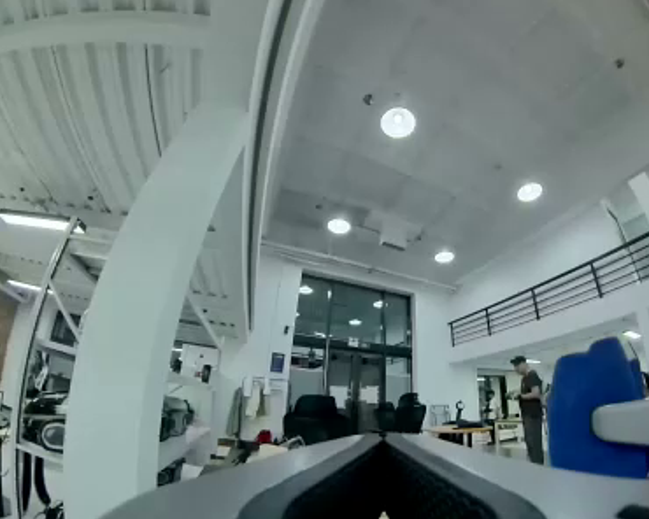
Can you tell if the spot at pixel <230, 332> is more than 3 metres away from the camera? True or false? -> true
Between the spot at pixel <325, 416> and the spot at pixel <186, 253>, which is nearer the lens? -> I'd say the spot at pixel <186, 253>.
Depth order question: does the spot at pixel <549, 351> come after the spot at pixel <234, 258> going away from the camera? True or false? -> true
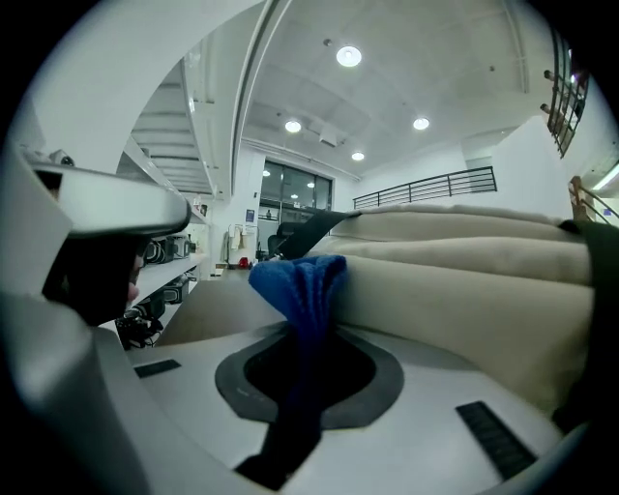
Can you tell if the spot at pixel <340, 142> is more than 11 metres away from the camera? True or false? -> false
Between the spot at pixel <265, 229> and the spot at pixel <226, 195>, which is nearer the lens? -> I'd say the spot at pixel <226, 195>.
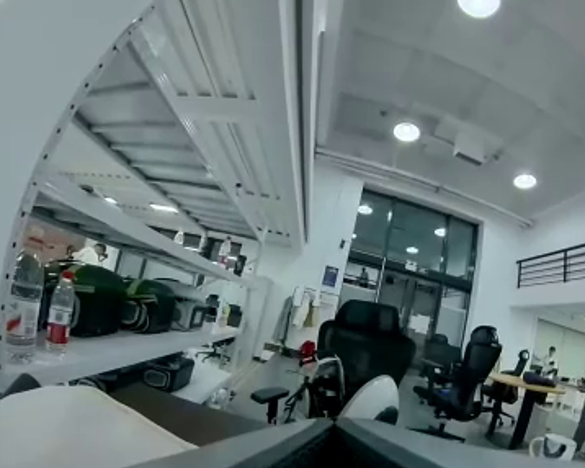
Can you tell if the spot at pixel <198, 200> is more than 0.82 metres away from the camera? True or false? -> true
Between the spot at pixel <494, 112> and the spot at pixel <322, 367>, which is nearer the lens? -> I'd say the spot at pixel <322, 367>.
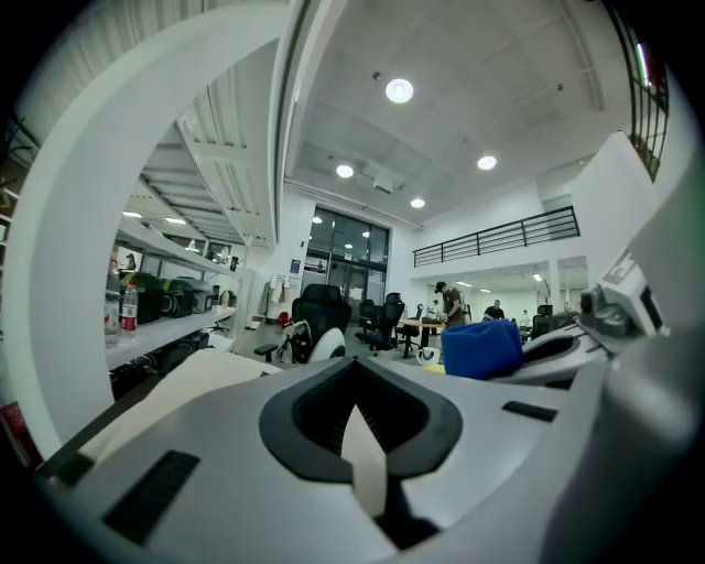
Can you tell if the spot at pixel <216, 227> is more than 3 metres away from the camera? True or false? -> false
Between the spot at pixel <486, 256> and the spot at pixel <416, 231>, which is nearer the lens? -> I'd say the spot at pixel <486, 256>.
